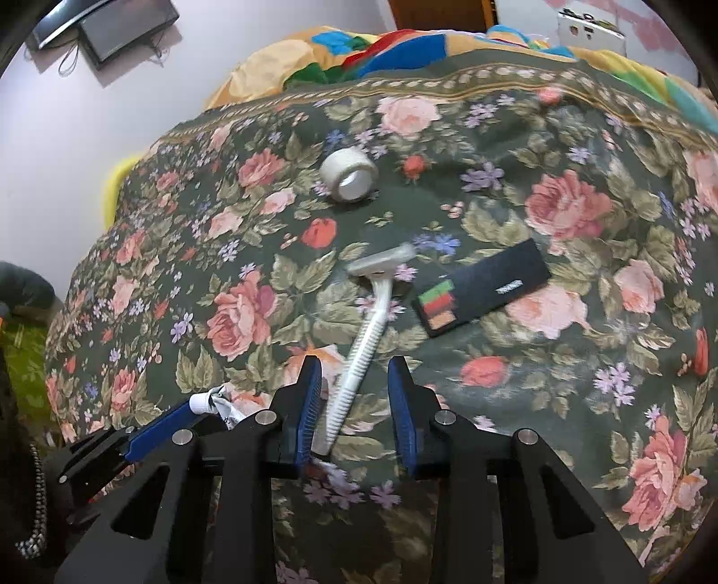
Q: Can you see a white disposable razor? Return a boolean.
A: true
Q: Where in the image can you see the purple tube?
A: no purple tube in this image
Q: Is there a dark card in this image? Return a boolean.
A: true
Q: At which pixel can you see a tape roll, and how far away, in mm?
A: (350, 175), 176mm
